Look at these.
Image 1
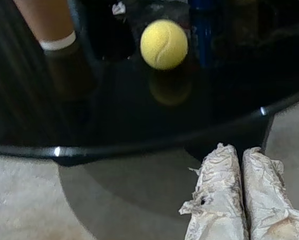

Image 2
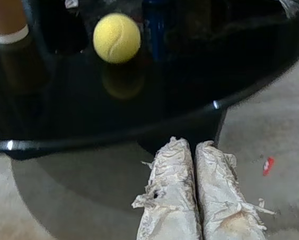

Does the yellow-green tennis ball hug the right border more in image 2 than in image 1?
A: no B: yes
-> A
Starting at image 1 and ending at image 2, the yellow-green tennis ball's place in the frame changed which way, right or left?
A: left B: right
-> A
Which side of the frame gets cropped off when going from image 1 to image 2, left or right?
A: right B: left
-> B
